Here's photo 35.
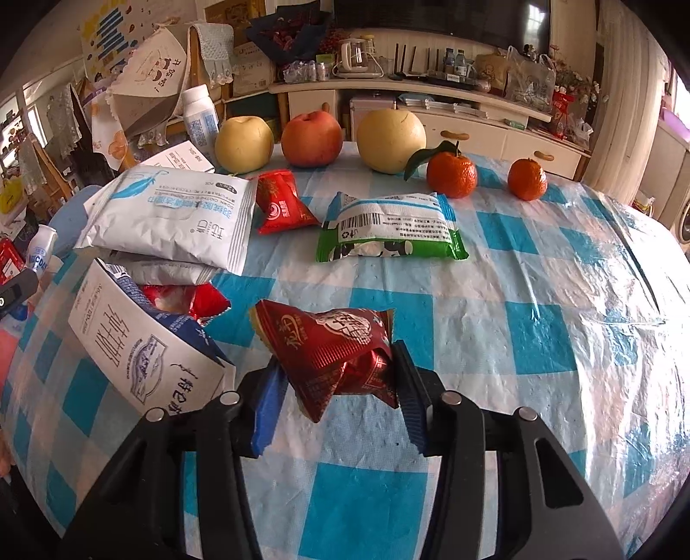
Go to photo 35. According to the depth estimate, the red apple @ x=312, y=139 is 270 millimetres from the camera.
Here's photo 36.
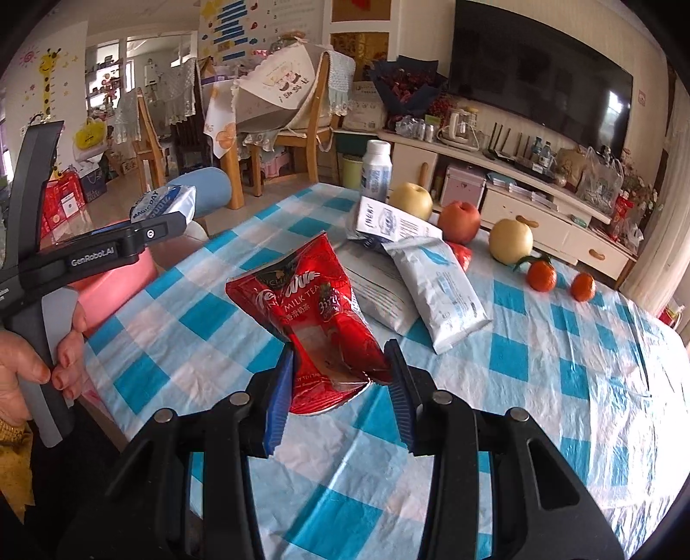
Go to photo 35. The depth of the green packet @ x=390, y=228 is 185 millimetres.
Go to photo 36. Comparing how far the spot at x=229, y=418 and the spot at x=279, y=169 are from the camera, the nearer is the spot at x=229, y=418.
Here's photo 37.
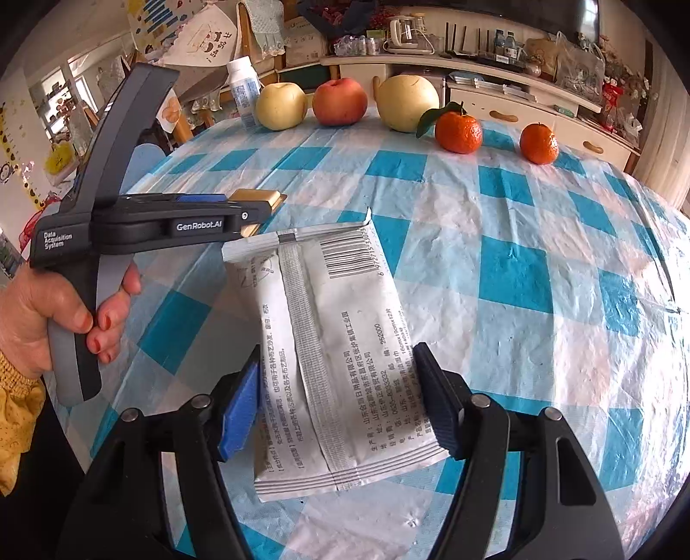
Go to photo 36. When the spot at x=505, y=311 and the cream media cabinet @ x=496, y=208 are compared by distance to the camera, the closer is the spot at x=505, y=311.
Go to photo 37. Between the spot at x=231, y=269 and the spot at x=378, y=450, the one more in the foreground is the spot at x=378, y=450.
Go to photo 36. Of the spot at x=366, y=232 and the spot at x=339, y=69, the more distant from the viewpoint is the spot at x=339, y=69.
